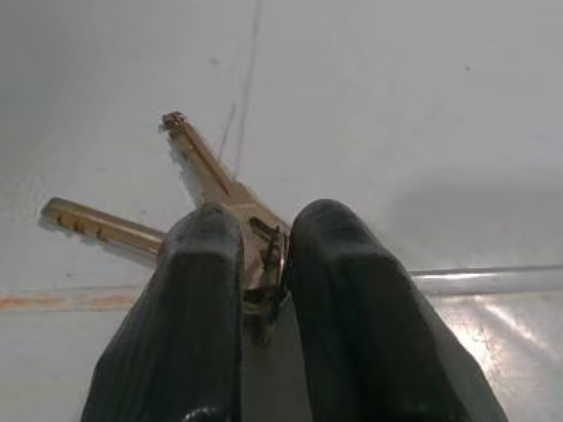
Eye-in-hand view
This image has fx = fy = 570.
Measure the straight-line distance from the surface at (x=498, y=318) to the surface at (x=144, y=301). In cm, please. Roughly is fine. Say it as you would aloud.
Seven centimetres
Looking at this photo, what's the depth of the surface at (x=103, y=137)? In cm, please. Roughly is fine. Say it as you would aloud.
Thirteen centimetres
Tell me how far into the scene the surface at (x=479, y=35) sits, measured from the camera. In cm, please. Roughly is fine. Say it as you would aloud.
Seventeen centimetres
is the surface at (x=107, y=281) further away than 21 centimetres from cam
Yes or no?
No
What's the distance between the surface at (x=103, y=137) and the surface at (x=479, y=35)? In cm, please. Roughly is fine. Say it as you would aloud.
Eleven centimetres
does the surface at (x=352, y=86) sit closer to the lens than the surface at (x=498, y=318) does
Yes or no?
No
Which is farther away in this picture, the surface at (x=144, y=301) or the surface at (x=257, y=345)?
The surface at (x=257, y=345)
